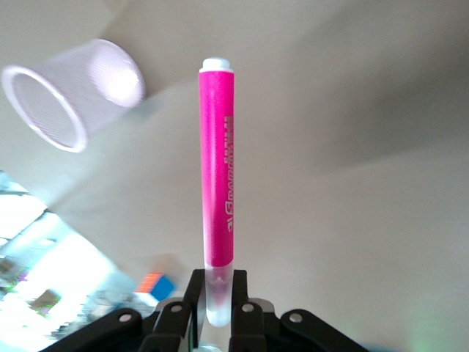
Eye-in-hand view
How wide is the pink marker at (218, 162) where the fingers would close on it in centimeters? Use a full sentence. To fit around the pink marker at (218, 162), the fingers should spread 1.4 cm.
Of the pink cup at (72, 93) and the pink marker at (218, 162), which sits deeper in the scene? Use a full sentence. Seen from the camera, of the pink cup at (72, 93) and the pink marker at (218, 162) the further one is the pink cup.
